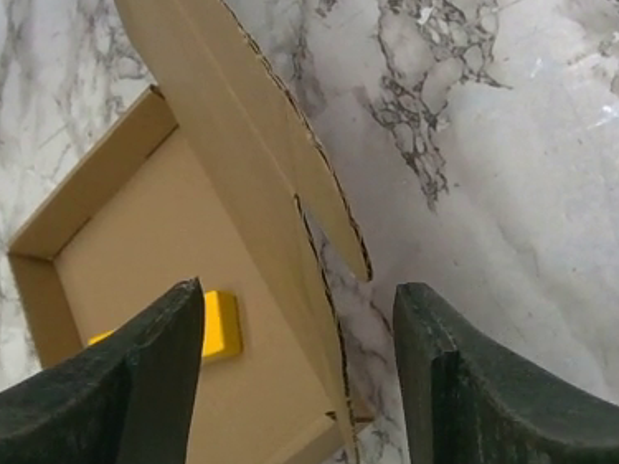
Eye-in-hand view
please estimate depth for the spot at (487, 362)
It's roughly 9.5 cm from the lens.

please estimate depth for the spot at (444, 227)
It's roughly 26.1 cm from the lens.

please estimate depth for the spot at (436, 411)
It's roughly 10.2 cm from the lens.

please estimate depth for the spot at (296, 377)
It's roughly 28.3 cm from the lens.

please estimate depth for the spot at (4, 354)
It's roughly 41.0 cm from the lens.

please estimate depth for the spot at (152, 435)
It's roughly 10.5 cm from the lens.

